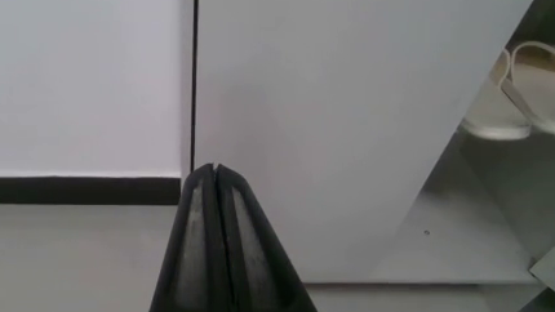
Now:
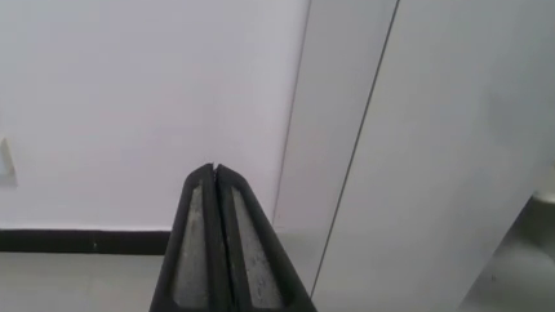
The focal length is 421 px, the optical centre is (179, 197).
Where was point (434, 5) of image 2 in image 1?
out of view
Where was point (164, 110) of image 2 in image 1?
[17, 20]
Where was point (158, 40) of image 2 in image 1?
out of view
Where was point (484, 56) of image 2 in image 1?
out of view
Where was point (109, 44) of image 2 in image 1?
out of view
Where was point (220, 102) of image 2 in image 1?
[86, 8]
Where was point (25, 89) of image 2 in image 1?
out of view
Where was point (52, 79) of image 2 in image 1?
out of view
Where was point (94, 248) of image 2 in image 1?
out of view
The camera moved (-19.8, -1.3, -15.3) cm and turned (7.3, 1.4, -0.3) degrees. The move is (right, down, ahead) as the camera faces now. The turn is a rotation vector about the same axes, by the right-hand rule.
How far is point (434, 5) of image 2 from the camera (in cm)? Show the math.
Same point in image 1: out of view, so can't triangulate
Depth by eye ≈ 37.8 cm
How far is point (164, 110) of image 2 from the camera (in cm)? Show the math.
Same point in image 1: (17, 20)
Lens distortion: small
Without the rotation = (17, 20) rotated by (-7.3, -1.4, 0.3) degrees = (13, 78)
Parallax in x = 13 - 164 = -151 px
Pixels from centre = 13 - 179 = -166 px
Depth = (focal length × move right - pixels from centre × move ahead) / parallax = (421 × (-19.8) - (-166) × (-15.3)) / (-151) = (-8335.8 - 2539.8) / (-151) = -10875.6 / (-151) = 72.0 cm
